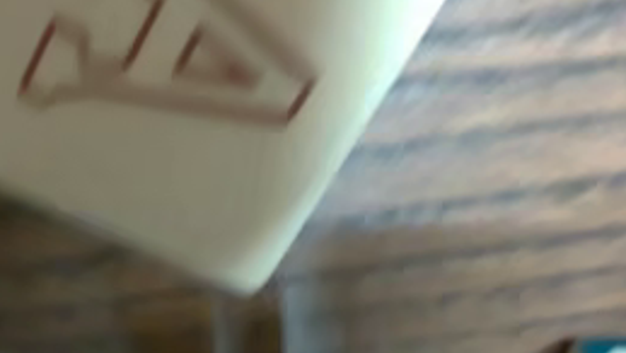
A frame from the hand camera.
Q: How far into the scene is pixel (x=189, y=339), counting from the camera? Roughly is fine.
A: Roughly 10 cm from the viewpoint.
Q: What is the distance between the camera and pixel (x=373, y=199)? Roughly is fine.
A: Maybe 9 cm.
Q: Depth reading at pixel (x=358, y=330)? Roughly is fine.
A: Depth: 10 cm.
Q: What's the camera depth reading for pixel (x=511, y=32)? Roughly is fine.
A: The camera is 9 cm from pixel (x=511, y=32).
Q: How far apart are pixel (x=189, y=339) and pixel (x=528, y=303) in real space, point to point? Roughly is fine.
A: About 4 cm, straight-line.
